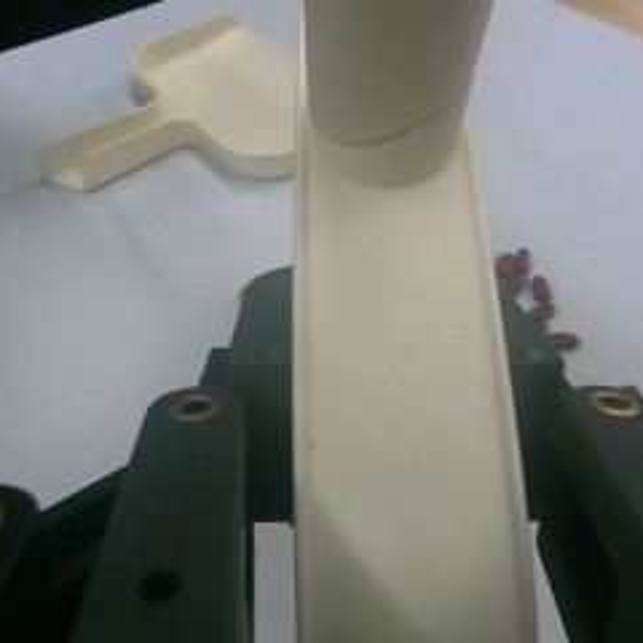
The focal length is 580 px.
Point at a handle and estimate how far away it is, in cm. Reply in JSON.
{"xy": [103, 154], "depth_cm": 32.3}
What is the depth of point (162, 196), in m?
0.326
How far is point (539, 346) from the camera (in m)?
0.083
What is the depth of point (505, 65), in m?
0.389
